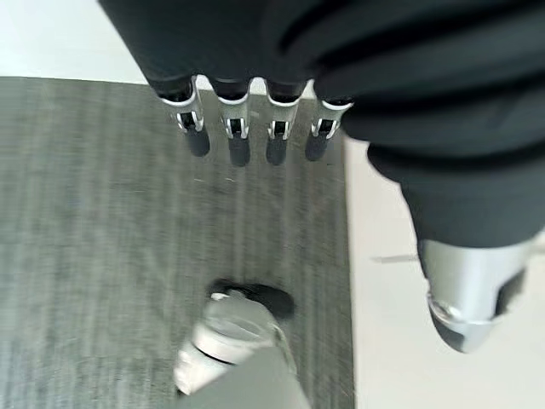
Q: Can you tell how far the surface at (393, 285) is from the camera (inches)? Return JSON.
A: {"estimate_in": 18}
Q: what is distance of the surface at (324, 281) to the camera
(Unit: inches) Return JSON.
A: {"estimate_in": 23}
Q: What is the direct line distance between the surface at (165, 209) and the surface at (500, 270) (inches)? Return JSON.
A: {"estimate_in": 24}
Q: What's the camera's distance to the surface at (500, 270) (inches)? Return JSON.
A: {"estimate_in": 3}
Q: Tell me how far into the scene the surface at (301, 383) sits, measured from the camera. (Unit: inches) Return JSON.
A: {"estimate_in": 22}
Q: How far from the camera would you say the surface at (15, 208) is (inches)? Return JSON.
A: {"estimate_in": 22}
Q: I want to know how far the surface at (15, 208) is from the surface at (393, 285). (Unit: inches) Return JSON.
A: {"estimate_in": 31}
